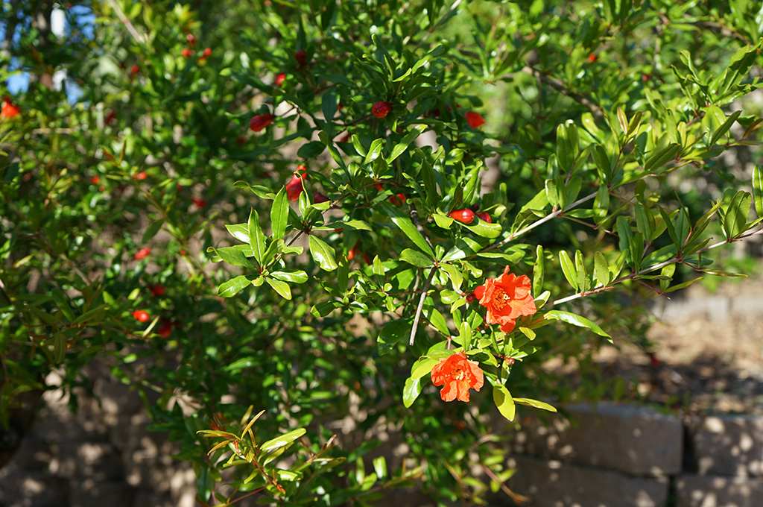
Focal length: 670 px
What's the overall length of the concrete block at (609, 440)? Answer in millimeters. Just the number. 312
Would you mind estimating how wide the orange pomegranate flower at (506, 299) is? Answer in millimeters. Just the number. 57
What size is the green leaf at (576, 321) along its longest edge? Answer in millimeters. Just the number. 66
Which one is closer up, the twig at (565, 91) or the thin branch at (540, 222)? thin branch
Camera-to-woody stem at (421, 306) range? Answer in millimeters. Just the number. 658
How far from the camera would you say the green leaf at (576, 321) is? Answer in millimeters. Just the number. 635
Which sits further from the lens, the orange pomegranate flower at (506, 299) or the concrete block at (609, 440)? concrete block
